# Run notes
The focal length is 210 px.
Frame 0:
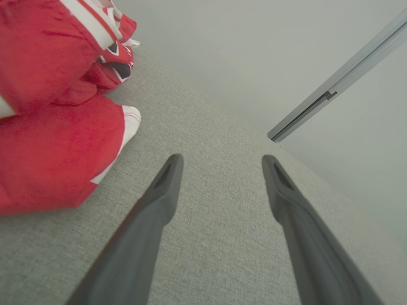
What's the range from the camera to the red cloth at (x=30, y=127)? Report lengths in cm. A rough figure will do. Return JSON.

{"answer_cm": 14}

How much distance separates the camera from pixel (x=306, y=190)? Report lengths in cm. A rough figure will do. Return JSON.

{"answer_cm": 38}

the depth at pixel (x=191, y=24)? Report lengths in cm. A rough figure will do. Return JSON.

{"answer_cm": 61}

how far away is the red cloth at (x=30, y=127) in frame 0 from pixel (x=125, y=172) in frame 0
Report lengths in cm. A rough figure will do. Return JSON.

{"answer_cm": 8}

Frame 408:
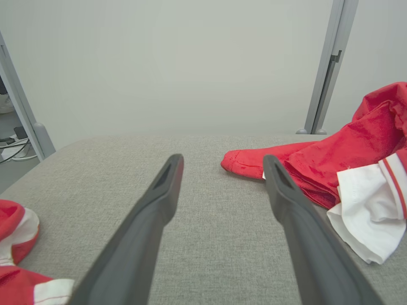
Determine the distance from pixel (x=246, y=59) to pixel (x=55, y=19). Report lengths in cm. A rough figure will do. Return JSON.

{"answer_cm": 56}

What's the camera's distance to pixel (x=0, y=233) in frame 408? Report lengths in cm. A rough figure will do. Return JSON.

{"answer_cm": 19}

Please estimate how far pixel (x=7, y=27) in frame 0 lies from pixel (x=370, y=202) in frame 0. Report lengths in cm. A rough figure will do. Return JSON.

{"answer_cm": 112}

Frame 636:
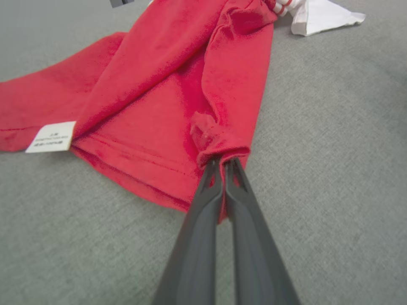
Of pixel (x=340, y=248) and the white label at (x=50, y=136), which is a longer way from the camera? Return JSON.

{"answer": "white label at (x=50, y=136)"}

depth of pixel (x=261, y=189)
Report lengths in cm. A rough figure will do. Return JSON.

{"answer_cm": 14}

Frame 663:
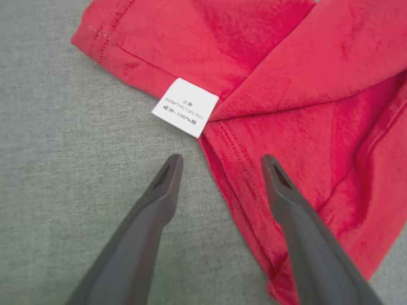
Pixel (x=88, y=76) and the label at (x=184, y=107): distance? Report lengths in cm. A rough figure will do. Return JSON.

{"answer_cm": 7}

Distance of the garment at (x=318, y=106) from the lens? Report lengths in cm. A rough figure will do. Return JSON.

{"answer_cm": 13}

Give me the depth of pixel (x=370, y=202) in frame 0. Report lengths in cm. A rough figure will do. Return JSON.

{"answer_cm": 82}

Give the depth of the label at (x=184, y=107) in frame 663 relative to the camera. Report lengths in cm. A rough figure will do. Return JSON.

{"answer_cm": 11}

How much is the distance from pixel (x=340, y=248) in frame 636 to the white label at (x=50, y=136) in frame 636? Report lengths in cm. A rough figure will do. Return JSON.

{"answer_cm": 21}

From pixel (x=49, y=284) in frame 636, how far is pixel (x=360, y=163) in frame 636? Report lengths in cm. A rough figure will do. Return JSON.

{"answer_cm": 22}

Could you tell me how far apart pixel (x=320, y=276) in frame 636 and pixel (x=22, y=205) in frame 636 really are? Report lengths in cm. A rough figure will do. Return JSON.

{"answer_cm": 19}

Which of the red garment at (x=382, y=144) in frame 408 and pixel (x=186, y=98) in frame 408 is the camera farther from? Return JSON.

{"answer": "pixel (x=186, y=98) in frame 408"}

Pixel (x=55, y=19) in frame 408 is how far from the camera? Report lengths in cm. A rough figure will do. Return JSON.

{"answer_cm": 61}

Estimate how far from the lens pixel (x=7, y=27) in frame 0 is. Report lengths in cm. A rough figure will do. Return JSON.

{"answer_cm": 10}

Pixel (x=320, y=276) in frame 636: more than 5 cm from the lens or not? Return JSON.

{"answer": true}

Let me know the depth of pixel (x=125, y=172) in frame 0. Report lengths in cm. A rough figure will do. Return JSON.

{"answer_cm": 21}

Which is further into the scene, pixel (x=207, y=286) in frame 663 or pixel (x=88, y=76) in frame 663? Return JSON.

{"answer": "pixel (x=88, y=76) in frame 663"}

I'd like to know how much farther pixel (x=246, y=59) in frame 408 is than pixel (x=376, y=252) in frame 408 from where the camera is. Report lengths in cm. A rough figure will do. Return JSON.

{"answer_cm": 43}

